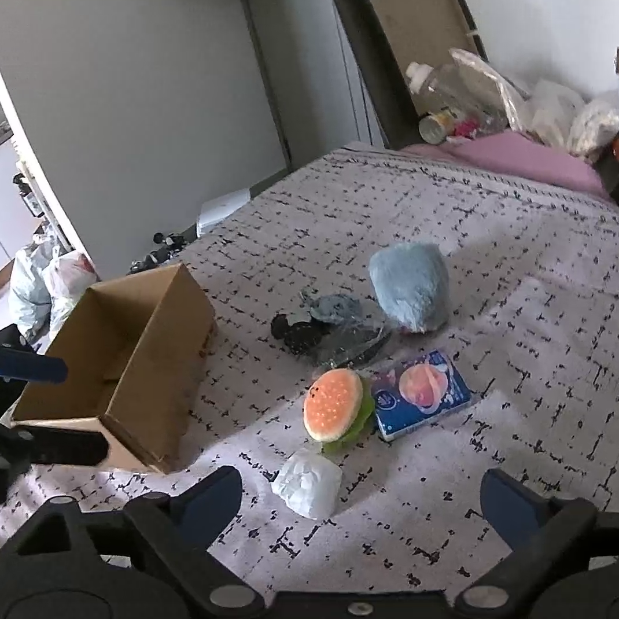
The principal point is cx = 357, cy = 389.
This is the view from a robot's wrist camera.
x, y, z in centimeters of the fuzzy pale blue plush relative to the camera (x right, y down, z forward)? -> (4.1, -8.3, 37.1)
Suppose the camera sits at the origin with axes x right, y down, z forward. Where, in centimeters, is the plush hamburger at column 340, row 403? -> (-1.5, 2.5, 31.6)
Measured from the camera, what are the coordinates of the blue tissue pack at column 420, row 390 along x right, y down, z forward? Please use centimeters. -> (4.6, 1.7, 32.7)
